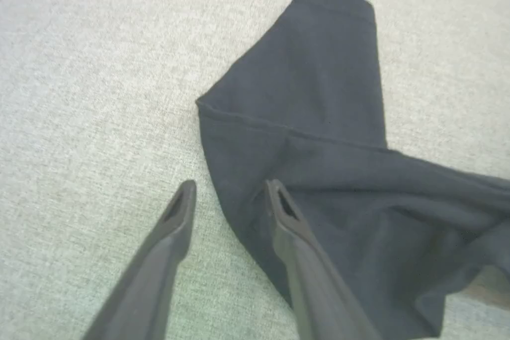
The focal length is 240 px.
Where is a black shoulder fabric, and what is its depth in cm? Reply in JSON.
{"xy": [415, 221], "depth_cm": 12.2}
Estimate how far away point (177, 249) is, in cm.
7.8
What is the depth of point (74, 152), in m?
0.14
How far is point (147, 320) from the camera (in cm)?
5.6
